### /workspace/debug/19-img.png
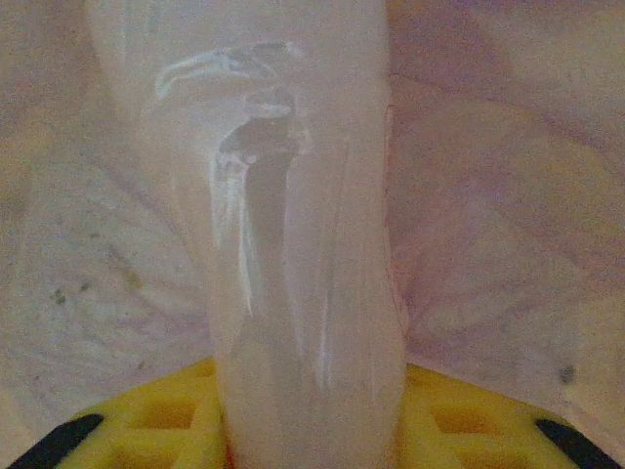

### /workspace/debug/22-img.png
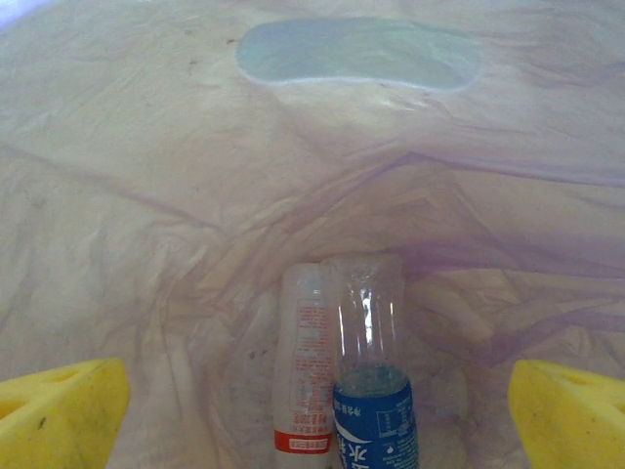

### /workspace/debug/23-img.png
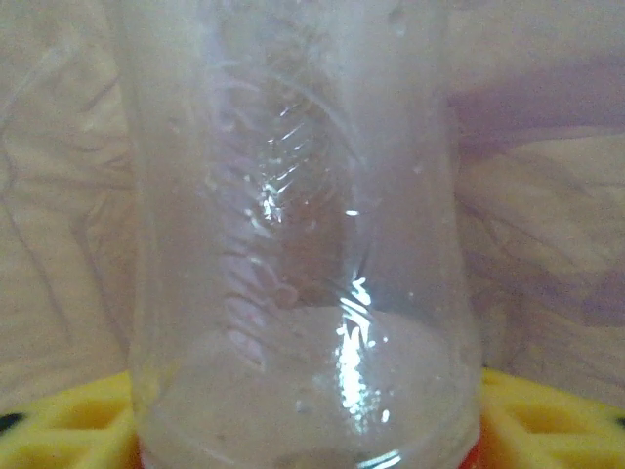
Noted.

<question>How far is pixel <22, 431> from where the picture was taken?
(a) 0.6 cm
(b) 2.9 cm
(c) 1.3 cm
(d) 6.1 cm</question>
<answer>d</answer>
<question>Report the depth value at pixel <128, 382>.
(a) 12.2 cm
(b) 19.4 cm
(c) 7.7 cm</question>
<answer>c</answer>
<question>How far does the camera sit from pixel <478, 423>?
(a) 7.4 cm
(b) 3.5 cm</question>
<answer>a</answer>
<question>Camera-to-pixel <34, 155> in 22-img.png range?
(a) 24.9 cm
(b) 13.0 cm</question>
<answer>b</answer>
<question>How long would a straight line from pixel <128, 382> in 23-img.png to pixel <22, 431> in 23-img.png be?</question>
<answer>1.9 cm</answer>
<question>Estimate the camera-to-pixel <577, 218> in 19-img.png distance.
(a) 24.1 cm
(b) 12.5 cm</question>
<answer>b</answer>
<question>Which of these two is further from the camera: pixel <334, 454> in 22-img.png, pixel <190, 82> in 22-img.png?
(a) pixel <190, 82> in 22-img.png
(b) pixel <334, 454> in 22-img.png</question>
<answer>b</answer>
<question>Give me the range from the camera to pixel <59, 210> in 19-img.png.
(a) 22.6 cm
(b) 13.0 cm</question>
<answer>b</answer>
